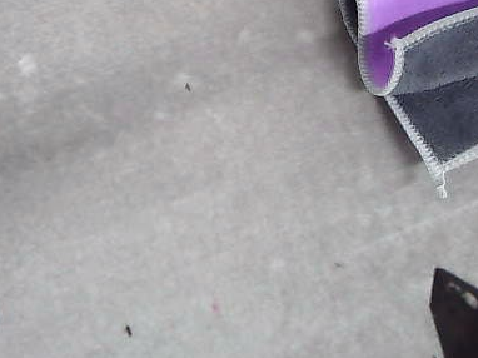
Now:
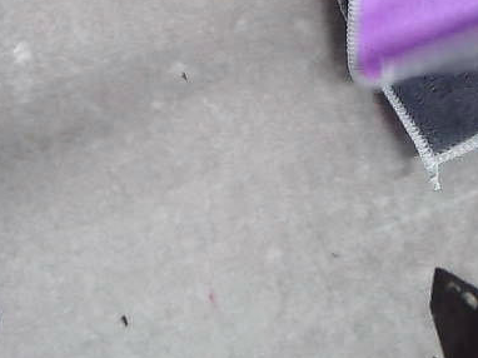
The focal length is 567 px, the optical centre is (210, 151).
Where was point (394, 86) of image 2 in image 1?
[398, 96]
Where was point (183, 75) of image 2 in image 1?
[186, 86]
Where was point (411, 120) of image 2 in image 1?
[415, 130]
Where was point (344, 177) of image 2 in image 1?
[347, 186]
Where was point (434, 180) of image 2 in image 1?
[441, 189]
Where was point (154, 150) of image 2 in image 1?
[158, 161]
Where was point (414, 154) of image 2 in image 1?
[418, 163]
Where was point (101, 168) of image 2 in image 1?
[106, 178]
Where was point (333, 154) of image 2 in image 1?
[336, 164]
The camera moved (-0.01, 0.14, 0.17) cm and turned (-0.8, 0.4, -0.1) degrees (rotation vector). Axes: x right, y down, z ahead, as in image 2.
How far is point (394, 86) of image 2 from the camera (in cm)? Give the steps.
Same point in image 1: (398, 96)
Lens distortion: small
With the camera's turn undone = (398, 96) rotated by (0.8, -0.4, 0.1) degrees = (394, 88)
Disparity in y = 88 - 86 = 2 px, too small to triangulate
Depth by eye ≈ 30.8 cm
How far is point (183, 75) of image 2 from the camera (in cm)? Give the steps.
Same point in image 1: (186, 86)
Lens distortion: small
With the camera's turn undone = (186, 86) rotated by (0.8, -0.4, 0.1) degrees = (182, 78)
Disparity in y = 78 - 75 = 3 px, too small to triangulate
Depth by eye ≈ 29.5 cm
